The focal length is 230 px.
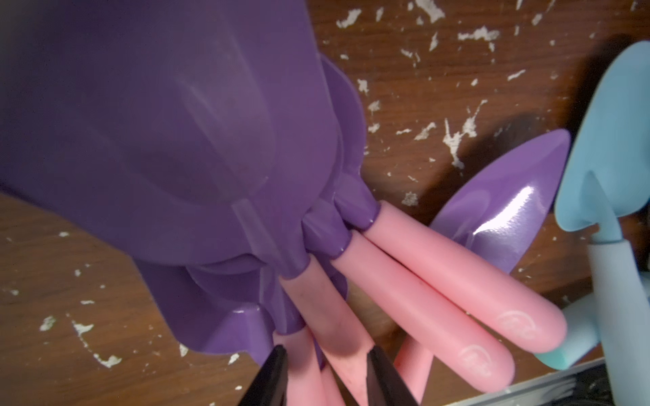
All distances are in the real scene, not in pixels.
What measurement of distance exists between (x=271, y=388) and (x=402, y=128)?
0.12m

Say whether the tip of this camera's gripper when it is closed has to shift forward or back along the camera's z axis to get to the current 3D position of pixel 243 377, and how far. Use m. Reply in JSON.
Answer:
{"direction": "forward", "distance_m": 0.050}

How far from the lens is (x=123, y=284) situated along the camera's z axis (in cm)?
11.5

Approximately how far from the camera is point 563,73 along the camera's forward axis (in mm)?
122

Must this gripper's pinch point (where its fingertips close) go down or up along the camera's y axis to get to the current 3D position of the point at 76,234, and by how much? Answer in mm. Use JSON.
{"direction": "up", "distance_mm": 41}

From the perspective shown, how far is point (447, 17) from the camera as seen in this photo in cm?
10.4

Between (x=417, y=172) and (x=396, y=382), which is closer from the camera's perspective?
(x=396, y=382)

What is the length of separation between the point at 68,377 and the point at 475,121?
25.8 cm

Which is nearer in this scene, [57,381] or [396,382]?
[396,382]

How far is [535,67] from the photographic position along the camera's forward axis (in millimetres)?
118

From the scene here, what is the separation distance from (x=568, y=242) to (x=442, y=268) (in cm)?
14.4

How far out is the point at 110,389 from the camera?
0.433ft

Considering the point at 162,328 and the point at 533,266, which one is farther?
the point at 533,266

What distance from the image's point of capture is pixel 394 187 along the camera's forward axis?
4.87 inches

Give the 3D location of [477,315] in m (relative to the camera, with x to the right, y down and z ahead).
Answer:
(0.061, 0.038, 0.090)

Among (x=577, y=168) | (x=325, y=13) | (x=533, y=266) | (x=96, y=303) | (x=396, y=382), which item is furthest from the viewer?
(x=533, y=266)

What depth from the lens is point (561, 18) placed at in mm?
113

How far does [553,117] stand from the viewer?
0.423 feet

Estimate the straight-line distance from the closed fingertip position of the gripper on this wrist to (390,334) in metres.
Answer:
0.08

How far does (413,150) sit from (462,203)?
37 mm

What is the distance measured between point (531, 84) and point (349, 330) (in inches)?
5.92

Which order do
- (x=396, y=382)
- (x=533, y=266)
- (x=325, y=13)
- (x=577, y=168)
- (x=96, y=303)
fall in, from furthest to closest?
(x=533, y=266) → (x=577, y=168) → (x=96, y=303) → (x=325, y=13) → (x=396, y=382)

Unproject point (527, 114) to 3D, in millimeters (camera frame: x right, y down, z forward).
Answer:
(112, -51, 126)

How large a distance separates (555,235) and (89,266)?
277 millimetres

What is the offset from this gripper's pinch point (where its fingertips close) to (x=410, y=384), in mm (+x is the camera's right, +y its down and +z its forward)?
(46, 35, 25)

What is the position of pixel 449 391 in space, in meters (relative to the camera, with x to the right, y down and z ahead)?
(0.104, 0.138, 0.187)

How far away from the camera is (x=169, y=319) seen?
4.36 inches
